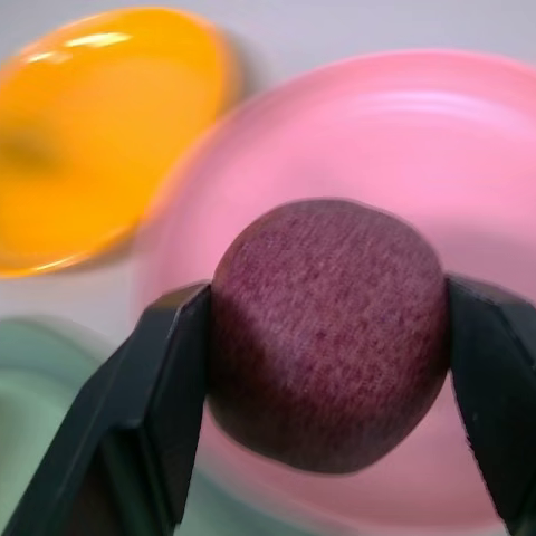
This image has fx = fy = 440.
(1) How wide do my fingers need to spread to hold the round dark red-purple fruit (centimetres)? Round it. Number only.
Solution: 5
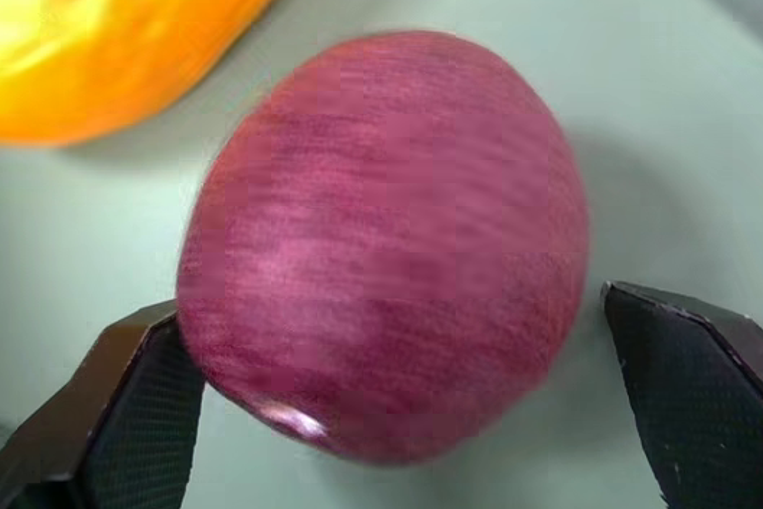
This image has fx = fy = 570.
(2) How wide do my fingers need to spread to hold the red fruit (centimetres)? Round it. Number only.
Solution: 5
